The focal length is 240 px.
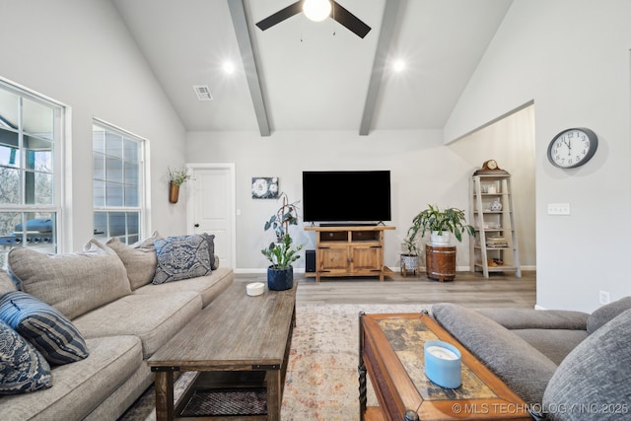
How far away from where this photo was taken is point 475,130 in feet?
11.9

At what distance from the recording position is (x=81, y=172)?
8.02ft

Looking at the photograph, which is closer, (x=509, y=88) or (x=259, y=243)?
(x=509, y=88)

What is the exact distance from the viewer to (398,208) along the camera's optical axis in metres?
4.46

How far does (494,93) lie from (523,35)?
61cm

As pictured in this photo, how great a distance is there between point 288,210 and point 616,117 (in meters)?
3.87

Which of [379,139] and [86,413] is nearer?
[86,413]

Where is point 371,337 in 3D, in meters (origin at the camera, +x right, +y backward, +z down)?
(0.25, -1.12, 0.58)

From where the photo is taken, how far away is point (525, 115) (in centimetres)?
450

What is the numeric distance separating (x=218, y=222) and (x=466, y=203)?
15.0ft

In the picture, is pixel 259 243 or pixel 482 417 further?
pixel 259 243

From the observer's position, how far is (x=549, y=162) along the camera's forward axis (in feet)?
8.00

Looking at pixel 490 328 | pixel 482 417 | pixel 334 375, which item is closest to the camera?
pixel 482 417

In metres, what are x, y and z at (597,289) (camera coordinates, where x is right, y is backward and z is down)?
(2.42, -2.10, 0.68)

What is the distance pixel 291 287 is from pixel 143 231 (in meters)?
2.61

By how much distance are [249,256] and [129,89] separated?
2971 millimetres

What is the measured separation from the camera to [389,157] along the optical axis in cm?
449

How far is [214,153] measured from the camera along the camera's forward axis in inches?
176

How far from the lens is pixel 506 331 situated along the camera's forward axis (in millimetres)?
1081

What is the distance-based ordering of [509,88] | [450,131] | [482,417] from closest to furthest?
[482,417]
[509,88]
[450,131]

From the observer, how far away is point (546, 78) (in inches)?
96.7

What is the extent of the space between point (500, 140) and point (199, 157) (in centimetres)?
552

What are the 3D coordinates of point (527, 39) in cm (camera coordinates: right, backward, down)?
(232, -267, -186)
